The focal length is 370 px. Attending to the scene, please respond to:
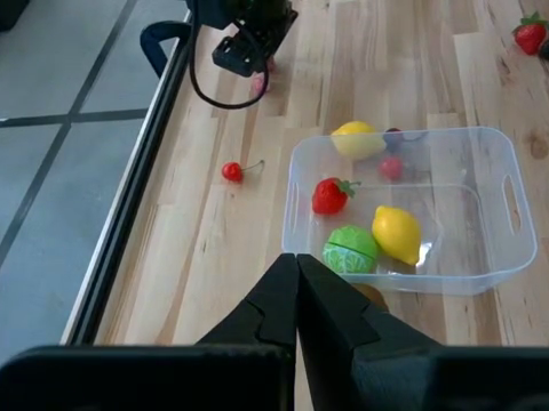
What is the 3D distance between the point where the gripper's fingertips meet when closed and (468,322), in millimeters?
285

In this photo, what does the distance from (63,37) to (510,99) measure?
9.193ft

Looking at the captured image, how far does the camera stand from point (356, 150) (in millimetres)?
388

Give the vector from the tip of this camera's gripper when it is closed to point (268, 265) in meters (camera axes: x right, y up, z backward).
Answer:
(-0.015, -0.044, -0.289)

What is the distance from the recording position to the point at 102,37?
232.6cm

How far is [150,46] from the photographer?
62.9 centimetres

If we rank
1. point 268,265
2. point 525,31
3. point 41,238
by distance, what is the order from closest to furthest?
point 268,265 < point 525,31 < point 41,238

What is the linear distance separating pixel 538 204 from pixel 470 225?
2.69 inches

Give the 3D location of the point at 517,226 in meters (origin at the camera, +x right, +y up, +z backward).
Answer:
(0.235, -0.021, -0.359)

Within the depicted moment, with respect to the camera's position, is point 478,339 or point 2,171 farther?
point 2,171

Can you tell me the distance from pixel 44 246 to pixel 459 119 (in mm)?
1683

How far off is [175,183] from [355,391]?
45.4cm

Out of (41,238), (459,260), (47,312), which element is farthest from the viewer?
(41,238)

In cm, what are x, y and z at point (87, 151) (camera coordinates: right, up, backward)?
(-92.5, 26.8, -181.0)

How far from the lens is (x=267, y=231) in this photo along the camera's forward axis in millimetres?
420

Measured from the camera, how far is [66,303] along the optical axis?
4.589ft

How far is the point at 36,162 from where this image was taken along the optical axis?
6.091ft

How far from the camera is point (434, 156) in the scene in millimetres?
386

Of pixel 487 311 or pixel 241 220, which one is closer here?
pixel 487 311

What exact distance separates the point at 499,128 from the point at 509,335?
0.231 m

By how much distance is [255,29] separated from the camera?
1.425 feet

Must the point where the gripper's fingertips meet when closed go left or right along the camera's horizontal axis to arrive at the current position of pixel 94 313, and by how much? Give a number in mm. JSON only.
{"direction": "left", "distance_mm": 208}

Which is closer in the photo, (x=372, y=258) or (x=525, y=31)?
(x=372, y=258)

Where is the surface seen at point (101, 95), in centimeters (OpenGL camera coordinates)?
(-95.5, 60.8, -202.1)

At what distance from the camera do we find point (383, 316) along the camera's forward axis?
2.68 inches

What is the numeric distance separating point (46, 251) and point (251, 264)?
1.493m

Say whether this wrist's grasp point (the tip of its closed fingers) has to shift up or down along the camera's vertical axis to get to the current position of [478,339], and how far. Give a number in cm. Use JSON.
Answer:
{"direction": "down", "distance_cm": 9.6}
